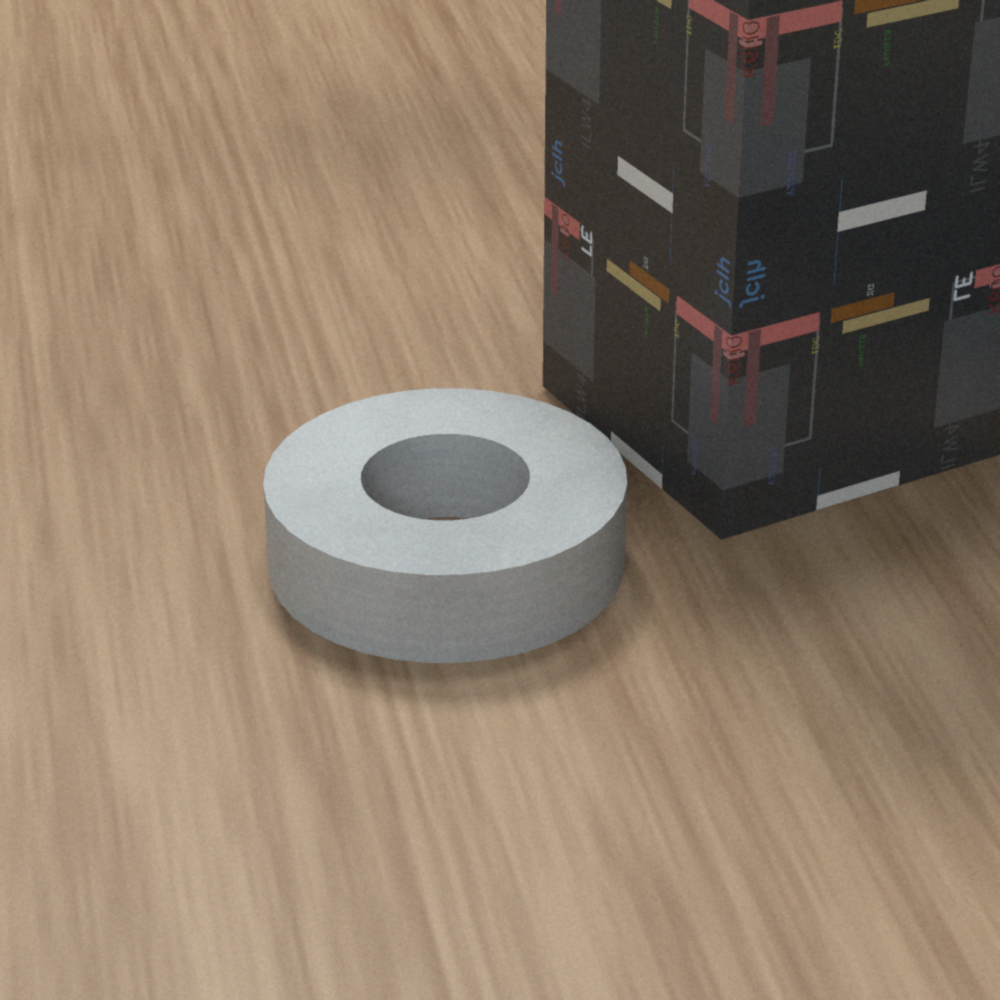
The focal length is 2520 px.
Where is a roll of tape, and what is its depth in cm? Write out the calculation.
Position in the image: (454, 566)
Endpoints: (266, 525), (625, 525)
Apparent size = 625 - 266 = 359 px
Physical size ≈ 6.7 cm
Depth = focal length × physical size / apparent size = 2520 × 6.7 / 359 = 47.0 cm
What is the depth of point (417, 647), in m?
0.455
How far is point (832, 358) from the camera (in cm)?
48.3
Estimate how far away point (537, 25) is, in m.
0.730
